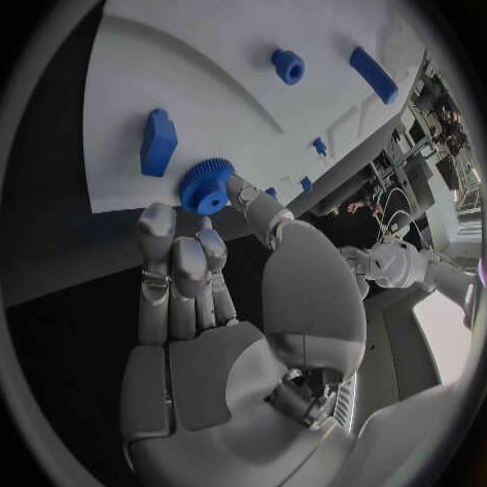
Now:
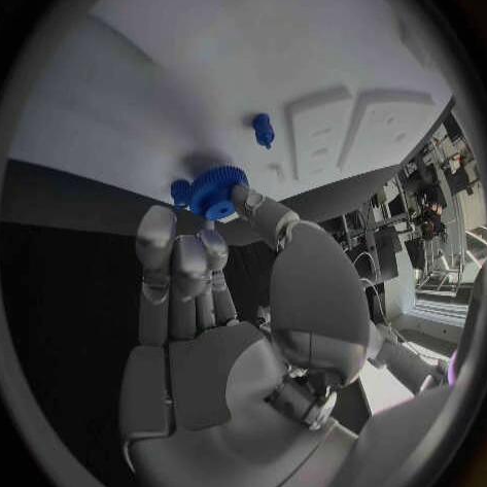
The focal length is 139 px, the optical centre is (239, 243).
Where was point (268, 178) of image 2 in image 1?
[316, 164]
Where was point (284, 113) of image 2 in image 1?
[326, 131]
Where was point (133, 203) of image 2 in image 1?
[233, 212]
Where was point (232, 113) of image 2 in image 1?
[304, 142]
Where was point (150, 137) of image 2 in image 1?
[264, 166]
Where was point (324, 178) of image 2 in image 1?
[350, 148]
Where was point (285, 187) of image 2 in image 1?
[326, 165]
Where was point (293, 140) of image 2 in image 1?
[332, 141]
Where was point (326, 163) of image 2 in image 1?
[350, 140]
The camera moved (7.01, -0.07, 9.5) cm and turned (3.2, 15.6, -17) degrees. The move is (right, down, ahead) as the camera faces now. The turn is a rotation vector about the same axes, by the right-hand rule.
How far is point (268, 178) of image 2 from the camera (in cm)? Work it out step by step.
In image 1: (316, 164)
Lens distortion: too large to triangulate
Depth ≈ 16.8 cm
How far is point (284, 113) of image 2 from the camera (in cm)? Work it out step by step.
In image 1: (326, 131)
Lens distortion: too large to triangulate
Depth ≈ 8.3 cm
